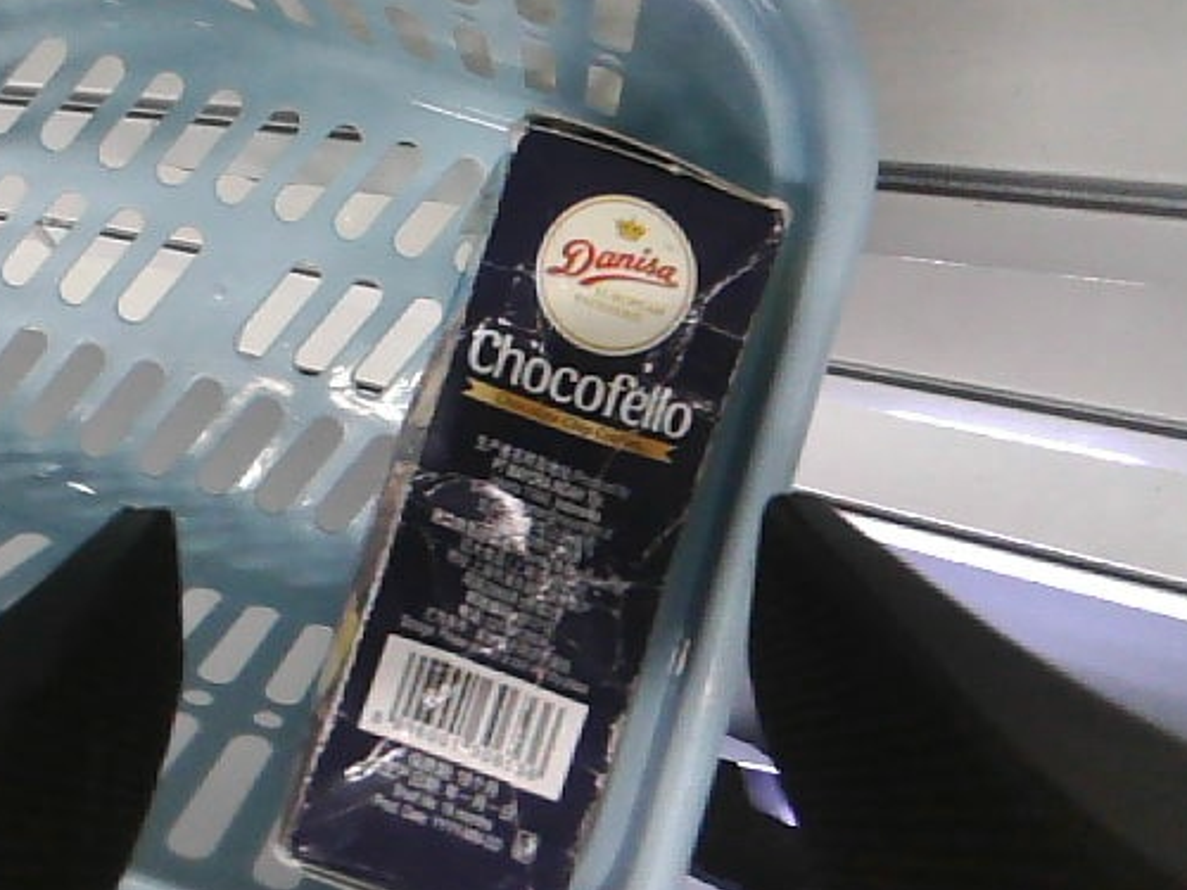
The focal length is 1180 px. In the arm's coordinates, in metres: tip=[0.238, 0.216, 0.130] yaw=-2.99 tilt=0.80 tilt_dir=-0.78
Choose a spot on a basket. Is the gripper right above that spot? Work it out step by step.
Basket: pixel (119, 84)
Where the gripper would land: (652, 596)
Error right in the picture ≈ -0.183 m
Error up in the picture ≈ 0.141 m
Picture right, in the arm's axes = (cos(yaw), sin(yaw)) = (cos(-2.99), sin(-2.99)) = (-0.989, -0.151)
Picture up, in the arm's axes = (-sin(yaw), cos(yaw)) = (0.151, -0.989)
Move = error right × picture right + error up × picture up = -0.183 × (-0.989, -0.151) + 0.141 × (0.151, -0.989) = (0.202, -0.112) m
Target = tip + move = (0.238, 0.216) + (0.202, -0.112) = (0.440, 0.104) m
Distance to move = √(0.202² + (-0.112)²) = 0.231 m
Lined up (within 0.02 m)? 0.231 ≥ 0.02, so no
